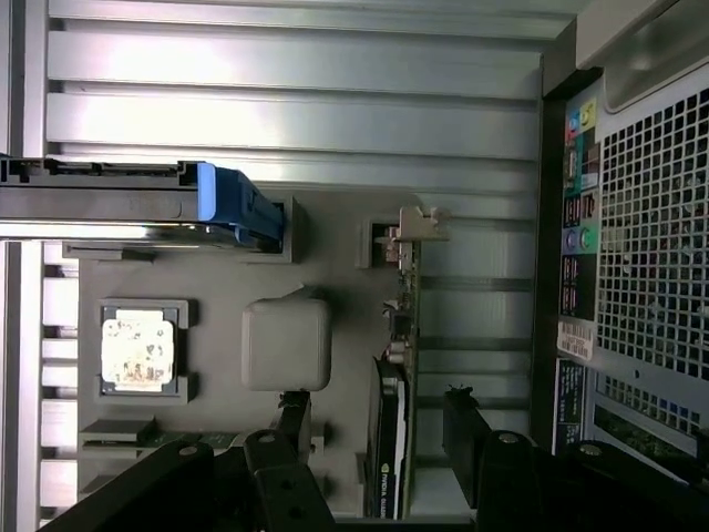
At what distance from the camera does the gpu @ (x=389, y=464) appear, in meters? 0.207
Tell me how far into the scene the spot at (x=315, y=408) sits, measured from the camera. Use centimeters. 28.0
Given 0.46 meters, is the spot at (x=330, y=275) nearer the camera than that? yep
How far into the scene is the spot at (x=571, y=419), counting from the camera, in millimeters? 272
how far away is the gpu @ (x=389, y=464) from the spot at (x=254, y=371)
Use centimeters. 10.3
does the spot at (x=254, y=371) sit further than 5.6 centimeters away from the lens yep
